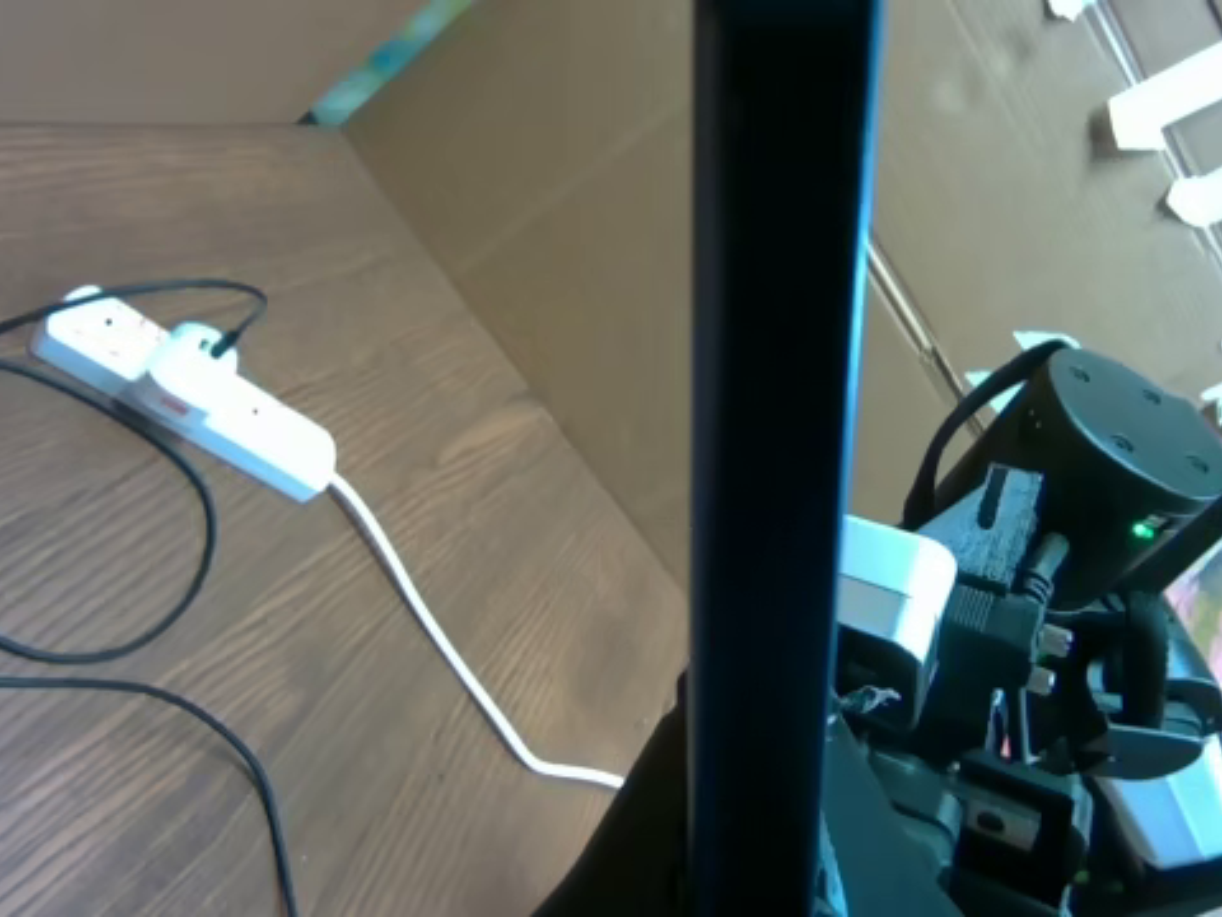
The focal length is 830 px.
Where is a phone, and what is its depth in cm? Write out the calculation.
Position in the image: (780, 383)
Opposite edges: (692, 457), (848, 458)
Apparent size = sqrt((848 - 692)**2 + (458 - 457)**2) = 156 px
Physical size ~ 1.0 cm
Depth = focal length * physical size / apparent size = 830 * 1.0 / 156 = 5.3 cm
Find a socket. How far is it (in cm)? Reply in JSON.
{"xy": [184, 393], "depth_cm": 54.1}
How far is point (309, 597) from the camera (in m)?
0.610
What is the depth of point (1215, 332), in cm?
89.6
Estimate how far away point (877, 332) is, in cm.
95.1
